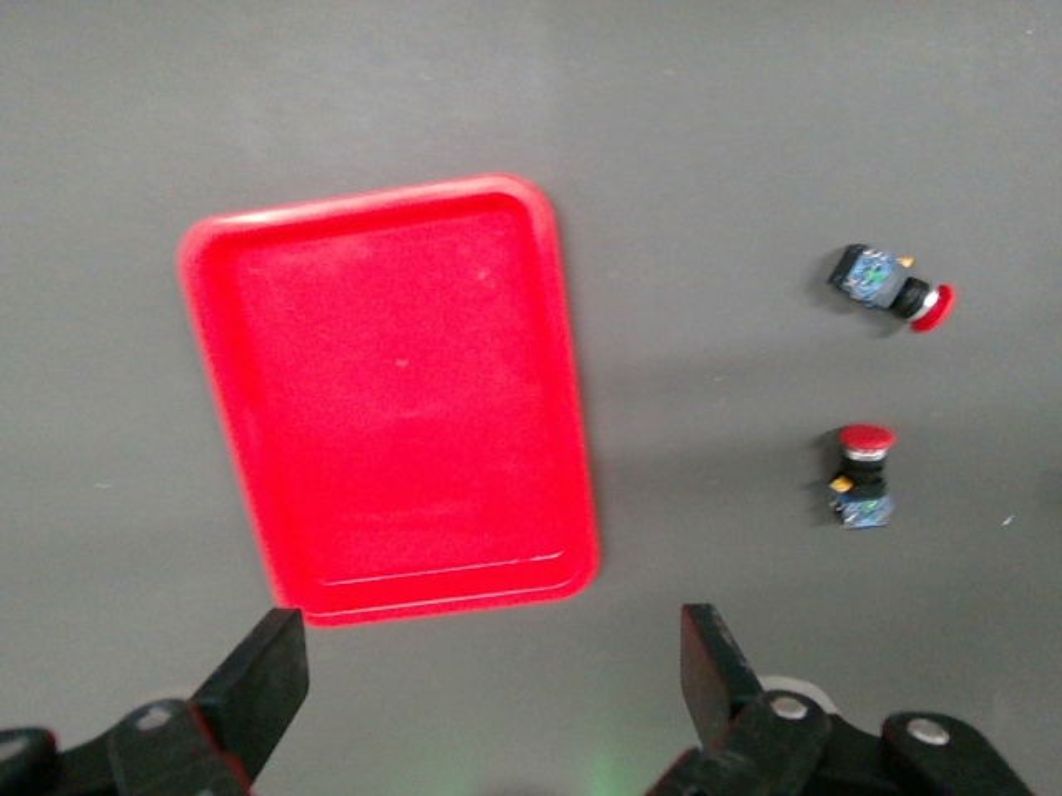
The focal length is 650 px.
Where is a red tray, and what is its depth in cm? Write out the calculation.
Pixel: (385, 340)
Edge pixels: (358, 196), (423, 614)
Span in pixels = √((423 − 358)² + (614 − 196)²) = 423 px
Real span ≈ 33.8 cm
Depth = focal length × real span ÷ span in pixels = 650 × 33.8 ÷ 423 = 51.9 cm
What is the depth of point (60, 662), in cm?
57.8
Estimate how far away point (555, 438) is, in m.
0.512
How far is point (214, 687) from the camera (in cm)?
11.7
